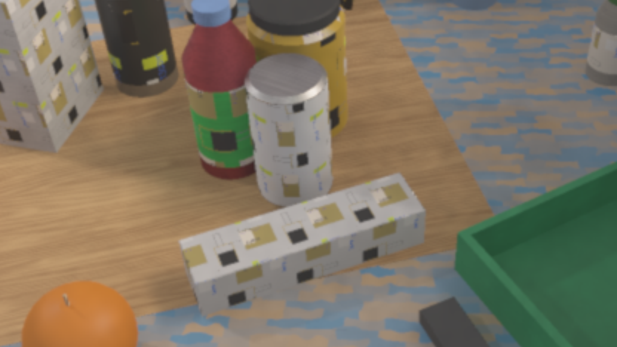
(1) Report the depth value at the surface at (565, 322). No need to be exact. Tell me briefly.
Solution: Roughly 642mm.
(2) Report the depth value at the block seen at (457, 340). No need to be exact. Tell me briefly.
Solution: Roughly 621mm.
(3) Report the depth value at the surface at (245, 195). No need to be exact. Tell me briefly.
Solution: Roughly 765mm.
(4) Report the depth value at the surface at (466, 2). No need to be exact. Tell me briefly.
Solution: Roughly 955mm.
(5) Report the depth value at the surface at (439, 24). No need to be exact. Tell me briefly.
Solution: Roughly 944mm.
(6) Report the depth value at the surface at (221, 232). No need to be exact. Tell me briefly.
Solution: Roughly 680mm.
